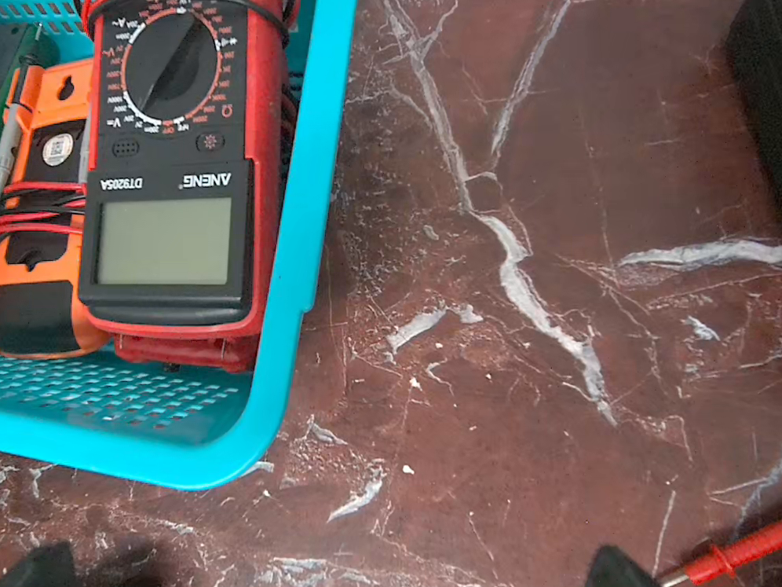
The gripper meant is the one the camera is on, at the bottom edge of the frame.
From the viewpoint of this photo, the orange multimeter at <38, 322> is 27.8 centimeters away.
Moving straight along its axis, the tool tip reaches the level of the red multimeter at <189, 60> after 17.8 centimeters.
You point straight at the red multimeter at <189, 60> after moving 5.8 centimeters to the left and 6.2 centimeters up.
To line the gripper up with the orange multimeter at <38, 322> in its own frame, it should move 15.1 centimeters to the left and 5.9 centimeters down.
